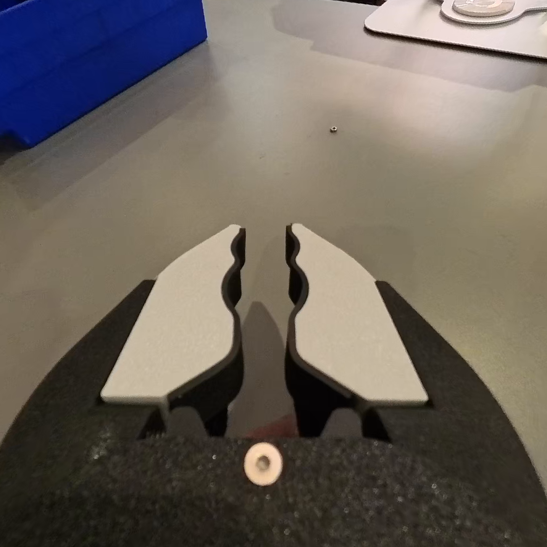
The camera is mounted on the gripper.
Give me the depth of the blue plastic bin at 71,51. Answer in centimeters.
About 27.6 cm from the camera.
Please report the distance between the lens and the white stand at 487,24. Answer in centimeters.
Somewhere near 32.2 cm.
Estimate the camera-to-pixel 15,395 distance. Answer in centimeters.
It's 17.8 cm away.
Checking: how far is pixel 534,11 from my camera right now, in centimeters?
It's roughly 32.5 cm from the lens.
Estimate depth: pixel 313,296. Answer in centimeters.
Depth: 8.9 cm.
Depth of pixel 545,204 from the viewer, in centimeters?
I'd estimate 20.4 cm.
